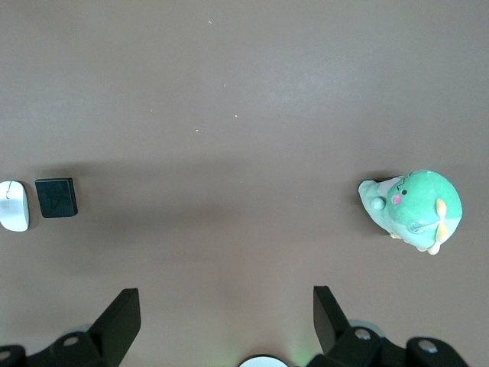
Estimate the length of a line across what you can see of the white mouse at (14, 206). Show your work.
Real size ≈ 11.1 cm
Endpoints: (14, 181), (14, 231)
Apparent size = 231 − 181 = 50 px
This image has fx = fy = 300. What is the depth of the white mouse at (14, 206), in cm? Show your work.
Depth = focal length × real size / apparent size = 300 × 11.1 / 50 = 66.6 cm
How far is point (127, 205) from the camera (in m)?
0.632
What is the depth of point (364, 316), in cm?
67.0
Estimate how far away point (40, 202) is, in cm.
61.6
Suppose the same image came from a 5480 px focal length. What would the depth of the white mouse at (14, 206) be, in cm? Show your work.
Depth = focal length × real size / apparent size = 5480 × 11.1 / 50 = 1216.6 cm
